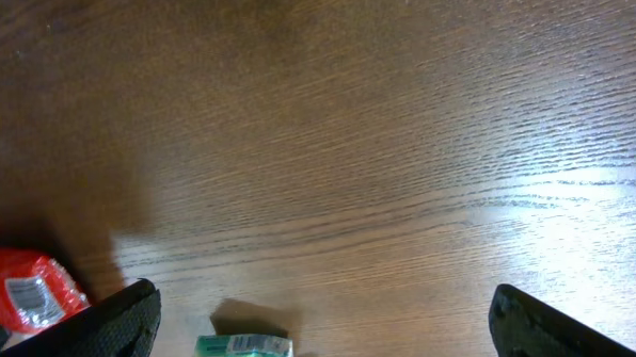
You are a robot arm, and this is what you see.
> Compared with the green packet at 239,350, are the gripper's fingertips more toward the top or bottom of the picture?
The gripper's fingertips are nearer the top of the picture than the green packet at 239,350.
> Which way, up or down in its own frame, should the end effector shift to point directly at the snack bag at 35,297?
Shift down.
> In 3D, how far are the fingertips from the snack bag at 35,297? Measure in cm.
About 25.9 cm.
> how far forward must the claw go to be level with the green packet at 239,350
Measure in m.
0.104 m or so.
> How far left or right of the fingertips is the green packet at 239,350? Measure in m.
My estimate is 0.062 m left.
